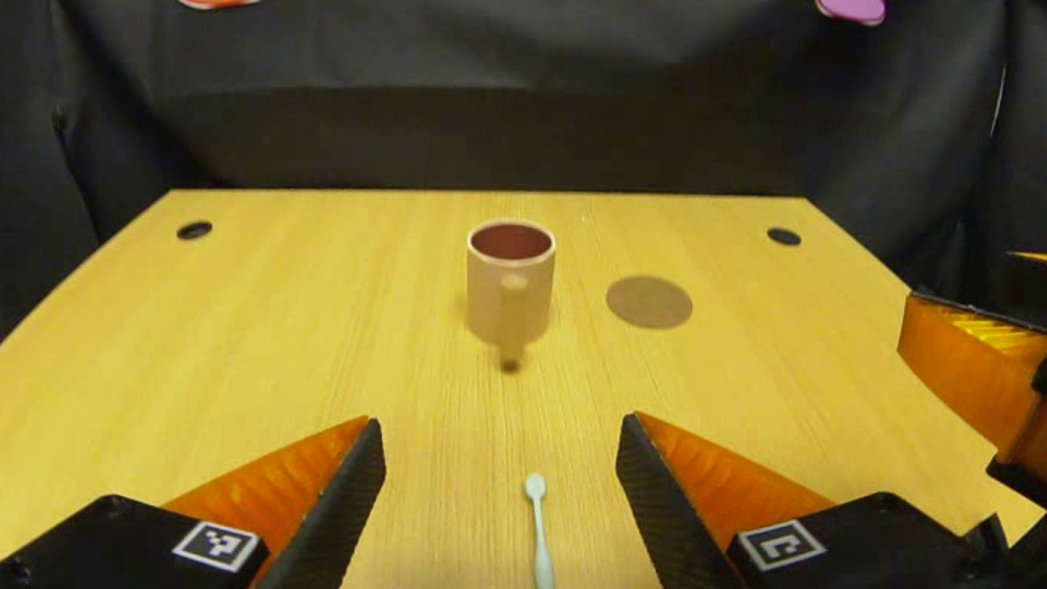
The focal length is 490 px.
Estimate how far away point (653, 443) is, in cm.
12.2
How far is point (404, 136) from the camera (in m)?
0.623
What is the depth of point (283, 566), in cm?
6.4
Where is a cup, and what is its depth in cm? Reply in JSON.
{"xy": [510, 245], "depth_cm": 40.1}
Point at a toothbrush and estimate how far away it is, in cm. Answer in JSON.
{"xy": [537, 484], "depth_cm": 26.5}
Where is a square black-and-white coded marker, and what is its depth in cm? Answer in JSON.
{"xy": [219, 545], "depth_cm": 6.0}
